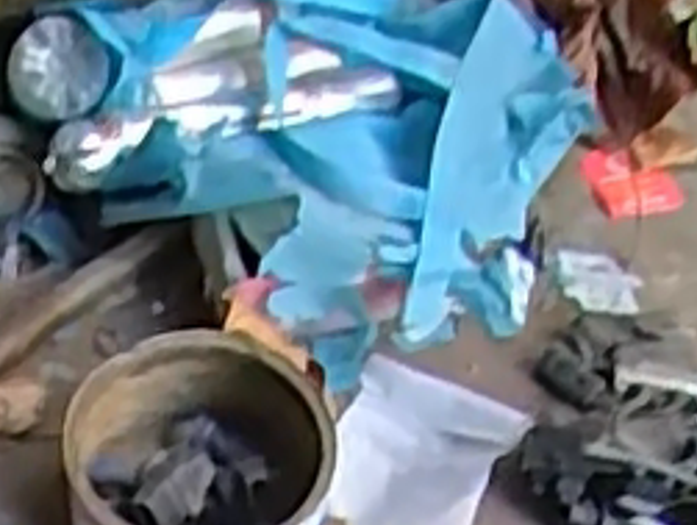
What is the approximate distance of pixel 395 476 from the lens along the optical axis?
98.5 centimetres

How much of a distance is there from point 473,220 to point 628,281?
0.412ft

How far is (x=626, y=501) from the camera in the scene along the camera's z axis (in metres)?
0.955

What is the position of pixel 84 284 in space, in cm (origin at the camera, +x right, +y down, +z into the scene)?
(-18.1, 1.5, 106.9)

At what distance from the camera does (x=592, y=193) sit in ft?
3.929

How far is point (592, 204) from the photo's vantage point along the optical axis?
119.3 centimetres

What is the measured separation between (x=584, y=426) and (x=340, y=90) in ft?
1.145

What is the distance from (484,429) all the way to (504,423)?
0.041 feet

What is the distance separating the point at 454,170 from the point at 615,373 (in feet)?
0.602

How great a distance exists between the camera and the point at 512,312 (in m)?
1.104

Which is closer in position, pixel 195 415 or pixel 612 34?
pixel 195 415

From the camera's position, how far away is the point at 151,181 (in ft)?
3.435

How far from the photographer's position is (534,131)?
114.8 cm

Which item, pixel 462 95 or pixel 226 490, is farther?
pixel 462 95

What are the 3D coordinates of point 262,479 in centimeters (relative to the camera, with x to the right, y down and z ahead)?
(-5.0, 12.7, 91.7)

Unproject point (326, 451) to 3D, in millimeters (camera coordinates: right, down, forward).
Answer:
(-12, 106, 882)

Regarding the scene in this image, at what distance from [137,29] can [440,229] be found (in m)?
0.246

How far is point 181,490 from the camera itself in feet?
2.972

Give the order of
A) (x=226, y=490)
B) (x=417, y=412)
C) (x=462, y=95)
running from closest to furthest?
1. (x=226, y=490)
2. (x=417, y=412)
3. (x=462, y=95)

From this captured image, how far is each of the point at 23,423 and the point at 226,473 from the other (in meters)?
0.150

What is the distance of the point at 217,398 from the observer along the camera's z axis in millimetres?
963

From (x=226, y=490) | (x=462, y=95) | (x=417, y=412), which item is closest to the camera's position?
(x=226, y=490)

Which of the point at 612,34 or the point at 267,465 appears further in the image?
the point at 612,34
